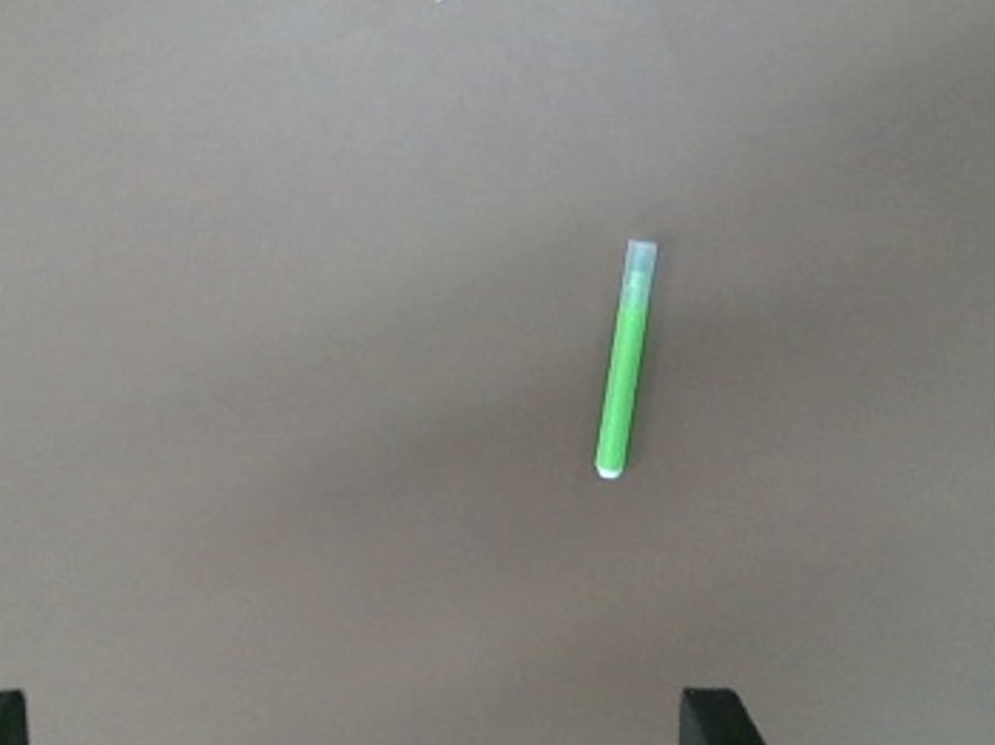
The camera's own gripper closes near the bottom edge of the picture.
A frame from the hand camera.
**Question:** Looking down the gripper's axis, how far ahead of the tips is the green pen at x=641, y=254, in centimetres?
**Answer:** Still 42.7 centimetres.

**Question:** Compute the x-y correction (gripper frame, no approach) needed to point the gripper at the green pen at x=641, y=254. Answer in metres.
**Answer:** It's 0.123 metres to the right and 0.047 metres up.

